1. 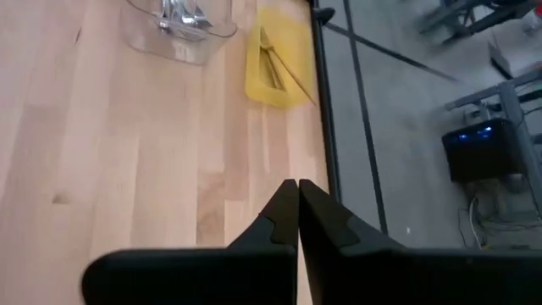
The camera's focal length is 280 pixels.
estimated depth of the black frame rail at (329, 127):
63.8 cm
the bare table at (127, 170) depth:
40.9 cm
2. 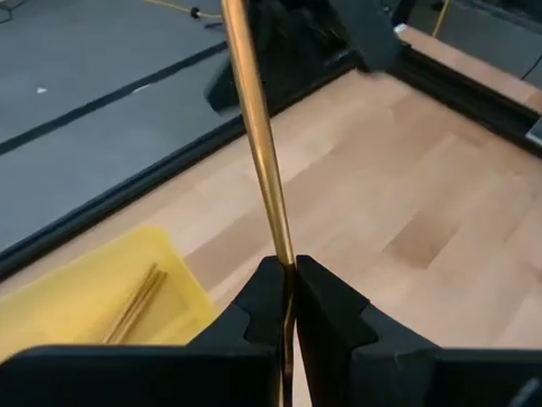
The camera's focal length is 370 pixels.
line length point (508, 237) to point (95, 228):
48.8 cm
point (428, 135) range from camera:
55.6 cm
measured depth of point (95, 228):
40.2 cm
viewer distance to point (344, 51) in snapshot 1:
216.0 cm
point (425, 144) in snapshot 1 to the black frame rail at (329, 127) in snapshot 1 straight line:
216.7 cm
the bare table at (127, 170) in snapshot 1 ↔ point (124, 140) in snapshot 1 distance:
4.8 cm
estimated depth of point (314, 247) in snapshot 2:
41.9 cm
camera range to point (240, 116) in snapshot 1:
53.5 cm
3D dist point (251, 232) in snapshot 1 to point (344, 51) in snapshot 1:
232.0 cm
